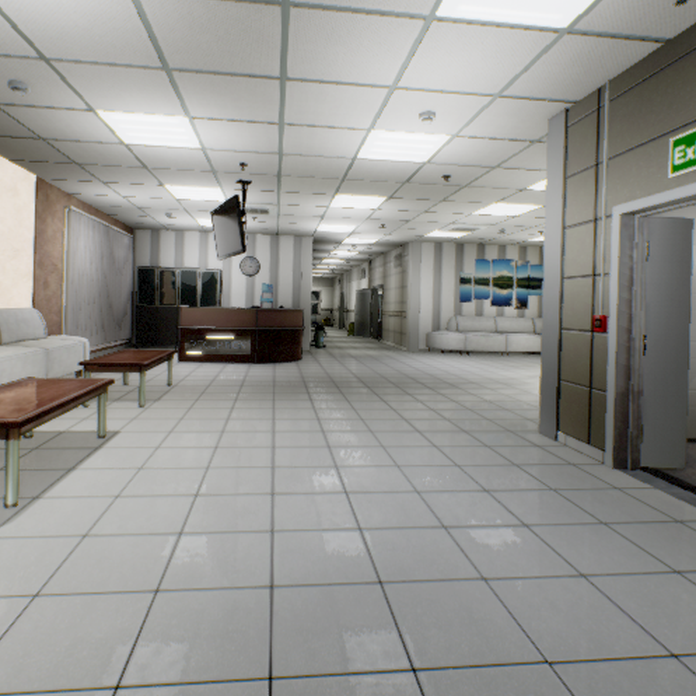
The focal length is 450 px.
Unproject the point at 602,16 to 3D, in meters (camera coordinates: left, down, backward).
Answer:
(-1.72, -2.26, -2.95)

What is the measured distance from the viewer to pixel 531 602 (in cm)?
212

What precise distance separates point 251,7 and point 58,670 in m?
3.64

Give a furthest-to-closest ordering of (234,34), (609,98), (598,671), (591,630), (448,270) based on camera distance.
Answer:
1. (448,270)
2. (609,98)
3. (234,34)
4. (591,630)
5. (598,671)

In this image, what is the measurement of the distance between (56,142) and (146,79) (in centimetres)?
249

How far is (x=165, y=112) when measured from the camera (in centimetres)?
446

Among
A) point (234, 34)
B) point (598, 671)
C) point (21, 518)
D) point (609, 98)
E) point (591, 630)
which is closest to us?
point (598, 671)

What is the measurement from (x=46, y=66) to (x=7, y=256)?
386cm

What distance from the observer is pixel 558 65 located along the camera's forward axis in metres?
3.57

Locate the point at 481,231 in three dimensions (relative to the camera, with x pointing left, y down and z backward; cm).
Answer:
(-336, -302, -1143)

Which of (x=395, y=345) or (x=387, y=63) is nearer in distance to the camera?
(x=387, y=63)

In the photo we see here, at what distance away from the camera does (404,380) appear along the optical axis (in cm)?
814

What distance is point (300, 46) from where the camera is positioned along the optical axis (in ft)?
10.8

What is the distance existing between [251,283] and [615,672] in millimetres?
11867

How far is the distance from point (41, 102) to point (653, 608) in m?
6.14

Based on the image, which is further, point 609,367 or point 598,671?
point 609,367

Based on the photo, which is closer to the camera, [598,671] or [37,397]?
[598,671]

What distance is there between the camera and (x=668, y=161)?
3.30 meters

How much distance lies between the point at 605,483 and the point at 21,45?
5.68 metres

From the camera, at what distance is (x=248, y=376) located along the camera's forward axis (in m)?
7.95

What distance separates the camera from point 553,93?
4.04m

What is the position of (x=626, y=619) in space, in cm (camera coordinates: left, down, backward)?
(-115, 111, -205)

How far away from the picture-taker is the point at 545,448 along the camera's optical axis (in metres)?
4.40
